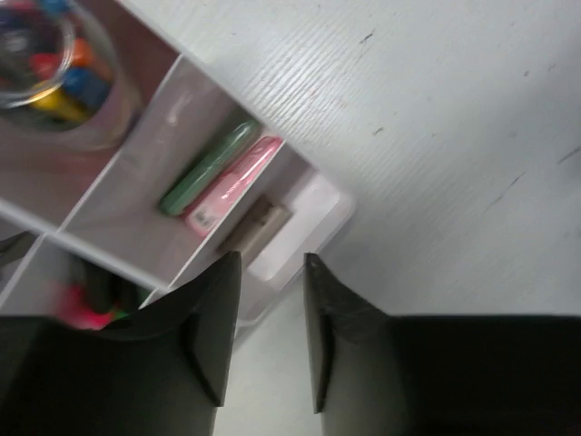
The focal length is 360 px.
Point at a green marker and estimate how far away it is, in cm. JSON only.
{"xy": [210, 167], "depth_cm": 23.4}
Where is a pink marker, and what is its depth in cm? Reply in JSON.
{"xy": [234, 182], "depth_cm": 24.2}
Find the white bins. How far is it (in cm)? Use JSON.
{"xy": [331, 207], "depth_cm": 25.1}
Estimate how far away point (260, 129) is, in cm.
24.1
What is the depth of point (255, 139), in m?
0.242
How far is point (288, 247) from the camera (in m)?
0.258
